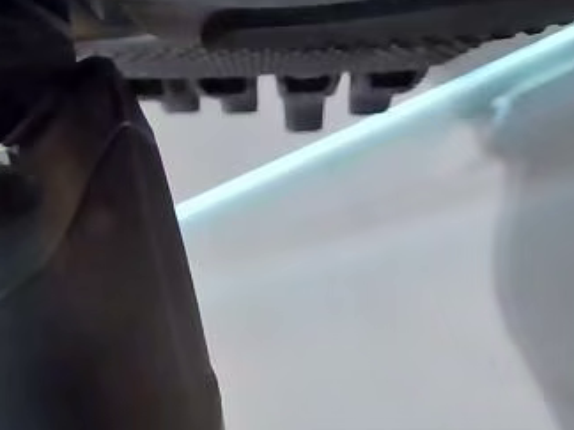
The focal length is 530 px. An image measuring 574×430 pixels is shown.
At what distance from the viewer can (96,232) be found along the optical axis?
6.7 cm

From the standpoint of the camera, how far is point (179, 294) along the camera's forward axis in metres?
0.08

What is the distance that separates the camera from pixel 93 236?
67 mm

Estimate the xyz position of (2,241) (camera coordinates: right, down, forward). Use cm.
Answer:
(-3.2, 0.3, 5.8)

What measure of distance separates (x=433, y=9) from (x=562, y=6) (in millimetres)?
18

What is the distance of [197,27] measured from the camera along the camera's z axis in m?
0.07

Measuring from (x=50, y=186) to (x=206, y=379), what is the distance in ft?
0.14

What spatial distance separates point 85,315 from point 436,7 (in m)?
0.06

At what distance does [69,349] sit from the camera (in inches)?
2.52

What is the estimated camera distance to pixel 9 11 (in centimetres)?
6.2

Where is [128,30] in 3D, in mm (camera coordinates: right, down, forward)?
(-21, -25, 68)

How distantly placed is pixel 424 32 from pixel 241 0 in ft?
0.09

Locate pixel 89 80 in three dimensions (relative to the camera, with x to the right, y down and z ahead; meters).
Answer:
(-0.027, -0.018, 0.069)

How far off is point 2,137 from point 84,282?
21 millimetres

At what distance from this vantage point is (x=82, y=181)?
6.6cm

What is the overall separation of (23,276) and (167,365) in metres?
0.03

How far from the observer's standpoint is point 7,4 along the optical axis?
6.2cm

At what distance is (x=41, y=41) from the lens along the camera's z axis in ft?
0.21
